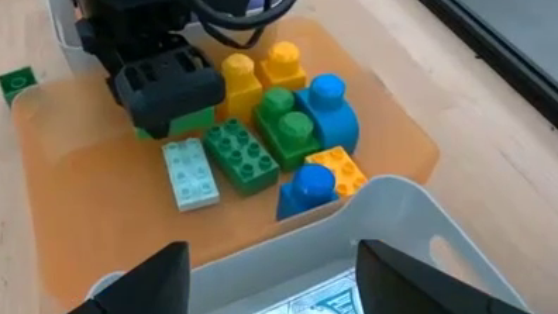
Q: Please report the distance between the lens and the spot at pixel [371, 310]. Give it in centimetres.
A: Roughly 9.7 cm from the viewpoint.
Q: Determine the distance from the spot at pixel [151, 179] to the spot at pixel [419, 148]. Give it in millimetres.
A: 200 mm
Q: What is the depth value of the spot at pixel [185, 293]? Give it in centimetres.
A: The spot at pixel [185, 293] sits about 9.3 cm away.
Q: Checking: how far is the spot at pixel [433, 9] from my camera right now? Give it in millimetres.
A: Roughly 541 mm.
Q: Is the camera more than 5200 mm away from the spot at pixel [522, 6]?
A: No
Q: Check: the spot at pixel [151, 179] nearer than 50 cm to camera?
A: Yes
